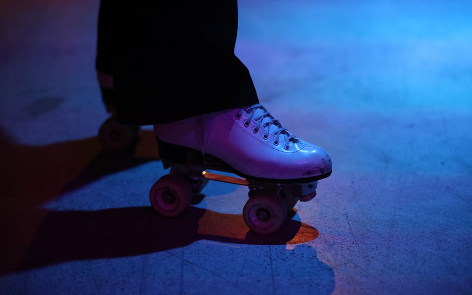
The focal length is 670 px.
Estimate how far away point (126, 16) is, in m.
0.942
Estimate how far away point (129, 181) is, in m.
1.151
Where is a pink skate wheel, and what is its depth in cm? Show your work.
Location: (264, 212)
Endpoints: (252, 230), (276, 194)
Size in pixels = sqrt((276 - 252)**2 + (230 - 194)**2) = 43 px
True size ~ 6.3 cm
Depth = focal length * true size / size in pixels = 670 * 6.3 / 43 = 98.2 cm
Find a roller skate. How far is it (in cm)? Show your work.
Location: (244, 163)
Endpoints: (160, 156), (330, 174)
Size in pixels = sqrt((330 - 160)**2 + (174 - 156)**2) = 171 px
True size ~ 24.8 cm
Depth = focal length * true size / size in pixels = 670 * 24.8 / 171 = 97.2 cm
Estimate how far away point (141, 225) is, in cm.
100.9
